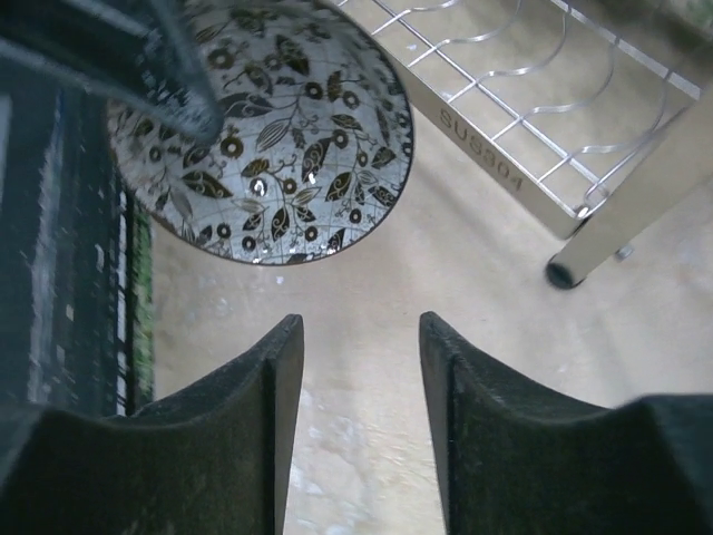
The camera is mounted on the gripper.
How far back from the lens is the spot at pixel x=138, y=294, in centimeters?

~32.0cm

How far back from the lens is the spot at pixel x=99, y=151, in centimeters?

~35.9cm

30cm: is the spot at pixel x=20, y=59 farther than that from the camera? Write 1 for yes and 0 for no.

0

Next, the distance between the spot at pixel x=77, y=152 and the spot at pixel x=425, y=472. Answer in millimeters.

~366mm

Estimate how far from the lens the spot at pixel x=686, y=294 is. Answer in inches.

~10.3in

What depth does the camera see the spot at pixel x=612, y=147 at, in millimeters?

~295mm

